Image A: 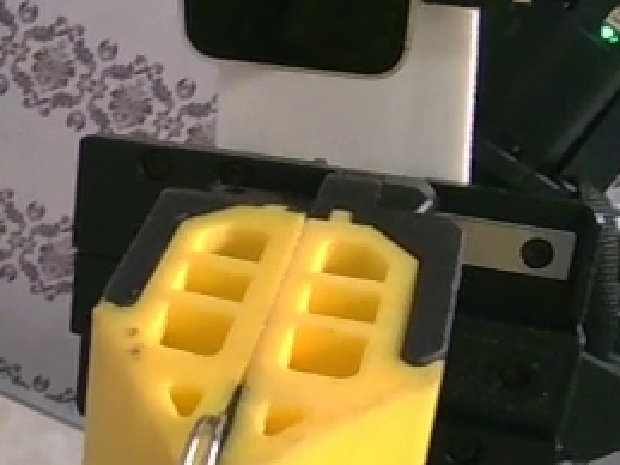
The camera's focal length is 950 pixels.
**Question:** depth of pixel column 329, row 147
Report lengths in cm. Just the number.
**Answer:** 19.5

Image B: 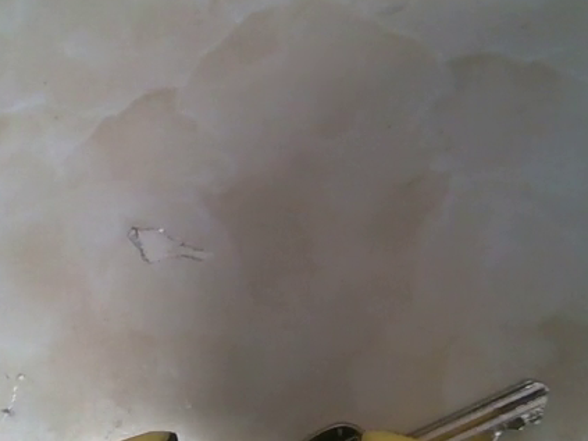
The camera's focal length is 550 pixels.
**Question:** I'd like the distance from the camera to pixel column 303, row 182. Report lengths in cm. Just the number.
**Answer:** 10.5

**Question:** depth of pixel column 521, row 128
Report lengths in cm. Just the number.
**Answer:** 9.9

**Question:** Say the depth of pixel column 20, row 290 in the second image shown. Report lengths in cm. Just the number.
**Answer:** 11.3

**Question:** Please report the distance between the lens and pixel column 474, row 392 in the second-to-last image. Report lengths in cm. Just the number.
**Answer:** 18.8

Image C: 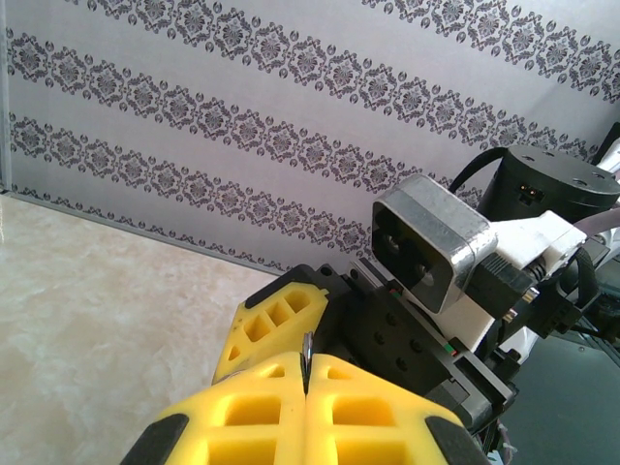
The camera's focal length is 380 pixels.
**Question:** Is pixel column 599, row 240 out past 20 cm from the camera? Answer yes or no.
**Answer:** Yes

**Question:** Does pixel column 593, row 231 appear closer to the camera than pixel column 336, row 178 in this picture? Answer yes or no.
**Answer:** Yes

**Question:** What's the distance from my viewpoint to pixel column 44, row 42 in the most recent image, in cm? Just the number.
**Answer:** 58.7

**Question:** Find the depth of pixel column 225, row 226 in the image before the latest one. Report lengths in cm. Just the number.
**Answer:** 10.7

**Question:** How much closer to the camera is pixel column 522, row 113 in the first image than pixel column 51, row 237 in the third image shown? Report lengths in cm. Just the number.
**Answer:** 31.3

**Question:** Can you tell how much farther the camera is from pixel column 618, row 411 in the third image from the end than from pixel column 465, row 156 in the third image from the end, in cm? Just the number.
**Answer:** 8.8

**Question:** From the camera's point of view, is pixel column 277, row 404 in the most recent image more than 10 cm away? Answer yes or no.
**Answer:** No

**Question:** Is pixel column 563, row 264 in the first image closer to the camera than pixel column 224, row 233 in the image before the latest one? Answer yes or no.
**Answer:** No

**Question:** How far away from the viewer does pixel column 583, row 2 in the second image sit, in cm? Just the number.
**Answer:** 9.7

